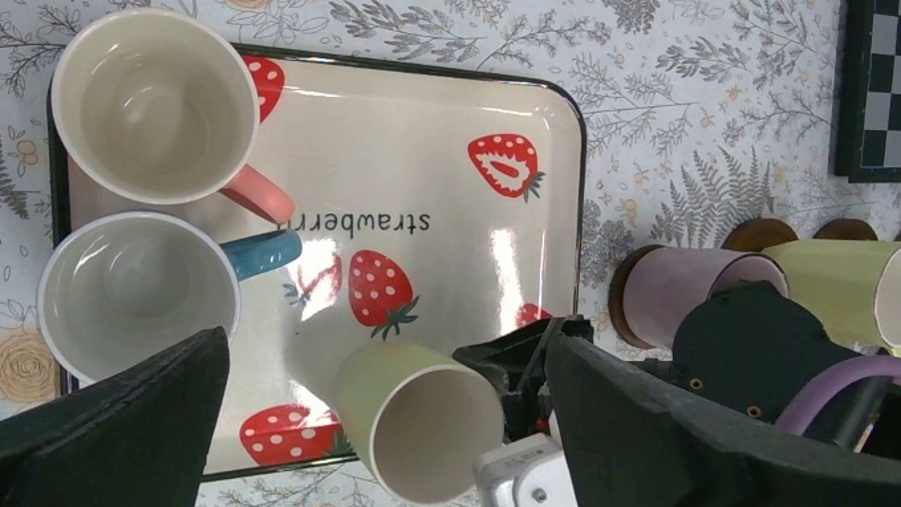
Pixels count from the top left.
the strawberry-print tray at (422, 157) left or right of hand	right
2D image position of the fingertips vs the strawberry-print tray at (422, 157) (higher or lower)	lower
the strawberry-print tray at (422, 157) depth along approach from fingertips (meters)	0.239
